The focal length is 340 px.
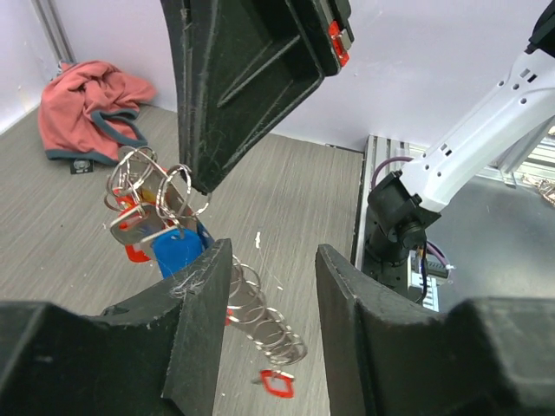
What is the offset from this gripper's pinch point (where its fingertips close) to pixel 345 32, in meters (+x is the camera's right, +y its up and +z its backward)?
(0.033, 0.097, -0.003)

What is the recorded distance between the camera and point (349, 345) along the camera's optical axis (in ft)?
0.274

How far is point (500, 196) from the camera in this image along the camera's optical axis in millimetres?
668

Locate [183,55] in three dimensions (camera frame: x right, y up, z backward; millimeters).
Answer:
(-38, 63, -137)

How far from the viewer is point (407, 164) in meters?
0.444

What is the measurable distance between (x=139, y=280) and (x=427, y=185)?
0.410 meters

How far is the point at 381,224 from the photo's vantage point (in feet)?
1.516

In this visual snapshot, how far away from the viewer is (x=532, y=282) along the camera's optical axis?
539mm

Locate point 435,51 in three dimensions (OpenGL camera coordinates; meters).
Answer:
(0.283, 0.283, -0.600)

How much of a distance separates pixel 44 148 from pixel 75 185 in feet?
0.295

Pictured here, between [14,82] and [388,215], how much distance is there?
77.6 cm

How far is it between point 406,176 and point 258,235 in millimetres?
244

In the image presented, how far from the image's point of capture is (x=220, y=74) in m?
0.135

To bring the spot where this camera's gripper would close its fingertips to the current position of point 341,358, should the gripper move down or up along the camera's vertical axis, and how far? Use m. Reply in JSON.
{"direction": "down", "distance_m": 0.024}

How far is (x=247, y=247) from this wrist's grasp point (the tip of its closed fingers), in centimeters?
39.2

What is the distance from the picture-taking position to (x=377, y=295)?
3.44 inches

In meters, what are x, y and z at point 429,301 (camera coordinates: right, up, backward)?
(0.227, -0.137, -0.504)

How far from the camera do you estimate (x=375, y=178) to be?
65.5 cm

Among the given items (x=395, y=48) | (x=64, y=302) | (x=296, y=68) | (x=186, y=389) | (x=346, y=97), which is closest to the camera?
(x=186, y=389)

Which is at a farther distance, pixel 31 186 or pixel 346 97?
pixel 346 97

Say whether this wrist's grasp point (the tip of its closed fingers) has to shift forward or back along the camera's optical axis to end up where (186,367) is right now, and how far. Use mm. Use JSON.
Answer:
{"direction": "back", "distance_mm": 74}

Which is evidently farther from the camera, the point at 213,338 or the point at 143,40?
the point at 143,40

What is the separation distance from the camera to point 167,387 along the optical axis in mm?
66

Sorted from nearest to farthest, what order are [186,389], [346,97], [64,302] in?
[186,389] < [64,302] < [346,97]

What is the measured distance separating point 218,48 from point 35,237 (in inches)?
20.74

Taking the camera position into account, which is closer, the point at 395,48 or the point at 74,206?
the point at 74,206

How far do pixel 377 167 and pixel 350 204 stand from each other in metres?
0.125
